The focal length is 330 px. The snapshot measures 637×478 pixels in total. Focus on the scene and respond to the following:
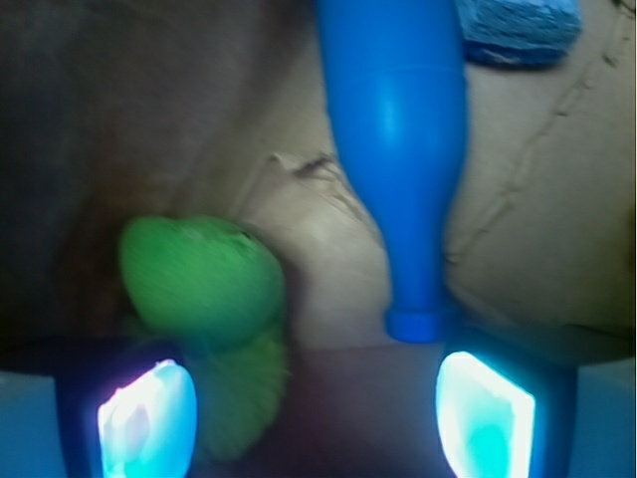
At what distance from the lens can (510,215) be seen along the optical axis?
0.085m

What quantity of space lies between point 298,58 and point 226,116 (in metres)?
0.028

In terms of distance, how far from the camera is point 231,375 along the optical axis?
0.076m

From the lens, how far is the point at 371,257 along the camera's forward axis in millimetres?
93

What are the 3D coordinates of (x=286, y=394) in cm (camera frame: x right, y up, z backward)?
(-0.5, -4.7, -10.0)

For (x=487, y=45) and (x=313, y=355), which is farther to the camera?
(x=313, y=355)

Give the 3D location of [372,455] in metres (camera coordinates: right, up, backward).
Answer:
(0.021, -0.063, -0.094)

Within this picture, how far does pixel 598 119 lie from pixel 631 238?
0.033m

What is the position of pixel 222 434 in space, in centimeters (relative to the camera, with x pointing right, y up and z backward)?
(-1.9, -4.6, -7.7)

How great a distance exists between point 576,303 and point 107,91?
0.133 m

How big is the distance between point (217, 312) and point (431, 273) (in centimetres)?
4.9

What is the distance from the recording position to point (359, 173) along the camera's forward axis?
0.075 m

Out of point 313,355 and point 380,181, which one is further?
point 313,355

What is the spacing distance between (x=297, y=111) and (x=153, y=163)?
0.148 ft

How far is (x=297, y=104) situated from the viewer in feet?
0.324

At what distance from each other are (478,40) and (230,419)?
0.361ft

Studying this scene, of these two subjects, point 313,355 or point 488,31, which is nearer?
point 488,31

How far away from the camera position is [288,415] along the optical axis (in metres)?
0.100

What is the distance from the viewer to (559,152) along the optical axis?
0.082 metres

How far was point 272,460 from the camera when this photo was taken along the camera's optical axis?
0.101 metres

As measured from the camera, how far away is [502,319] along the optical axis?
0.086 meters
